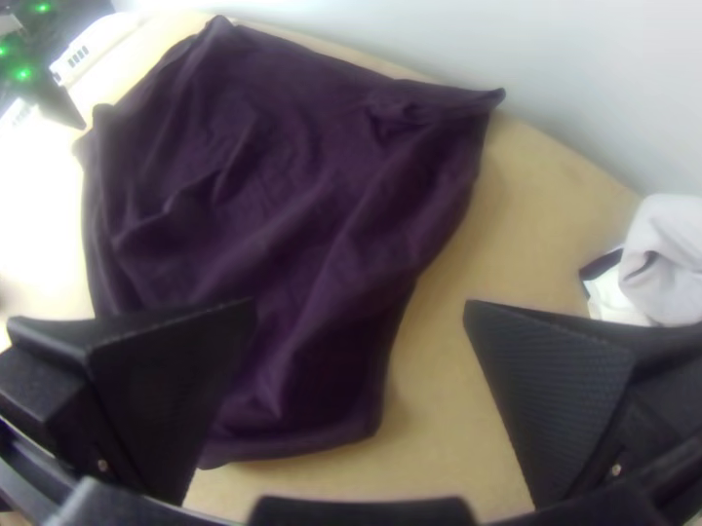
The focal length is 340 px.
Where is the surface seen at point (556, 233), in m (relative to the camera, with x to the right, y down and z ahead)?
(0.216, -0.026, 0.305)

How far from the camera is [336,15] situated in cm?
48.6

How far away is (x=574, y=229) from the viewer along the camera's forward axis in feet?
1.002

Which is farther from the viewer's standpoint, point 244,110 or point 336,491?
point 244,110

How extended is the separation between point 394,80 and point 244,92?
198 millimetres

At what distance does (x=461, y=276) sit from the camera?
295mm

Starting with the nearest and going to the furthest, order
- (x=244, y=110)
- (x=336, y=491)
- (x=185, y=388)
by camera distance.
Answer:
1. (x=185, y=388)
2. (x=336, y=491)
3. (x=244, y=110)

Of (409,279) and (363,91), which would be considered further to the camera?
(363,91)

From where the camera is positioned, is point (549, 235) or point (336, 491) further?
point (549, 235)

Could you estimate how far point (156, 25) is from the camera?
1.636ft

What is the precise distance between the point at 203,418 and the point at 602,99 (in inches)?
21.45

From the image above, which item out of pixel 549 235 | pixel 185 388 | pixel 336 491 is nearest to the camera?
pixel 185 388

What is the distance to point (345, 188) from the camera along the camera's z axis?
0.317 m

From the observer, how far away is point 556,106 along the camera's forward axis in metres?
0.400

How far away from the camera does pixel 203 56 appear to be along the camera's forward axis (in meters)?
0.392

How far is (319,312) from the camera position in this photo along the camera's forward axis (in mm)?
253

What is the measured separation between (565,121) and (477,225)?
29.4cm

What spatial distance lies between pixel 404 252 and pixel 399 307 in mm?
48

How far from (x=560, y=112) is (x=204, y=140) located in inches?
20.12

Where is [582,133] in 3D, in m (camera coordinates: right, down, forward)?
(0.364, -0.192, 0.404)

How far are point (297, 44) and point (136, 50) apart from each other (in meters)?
0.378

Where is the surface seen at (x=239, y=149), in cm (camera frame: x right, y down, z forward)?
(-12.6, -12.4, 34.5)

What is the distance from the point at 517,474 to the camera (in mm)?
228
